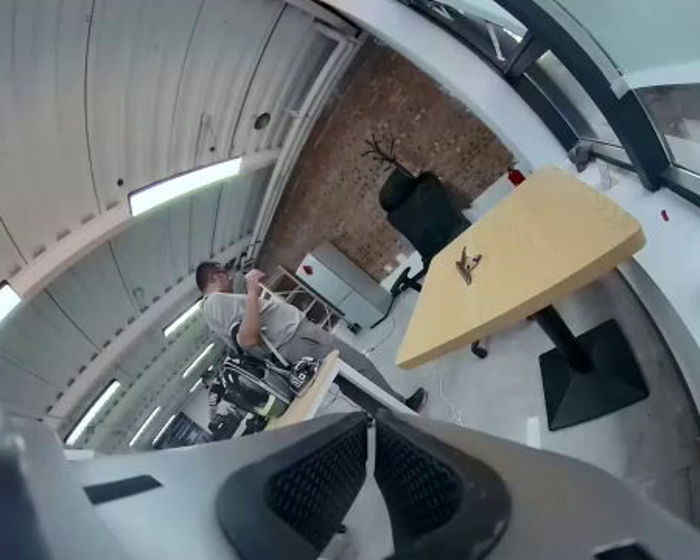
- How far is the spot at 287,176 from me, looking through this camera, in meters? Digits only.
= 3.494
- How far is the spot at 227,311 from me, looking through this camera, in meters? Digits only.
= 1.386
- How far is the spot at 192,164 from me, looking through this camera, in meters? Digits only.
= 2.225
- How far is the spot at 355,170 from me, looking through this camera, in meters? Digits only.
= 3.201
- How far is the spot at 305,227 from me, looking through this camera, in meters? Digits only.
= 4.077
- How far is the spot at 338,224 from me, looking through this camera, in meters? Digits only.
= 3.807
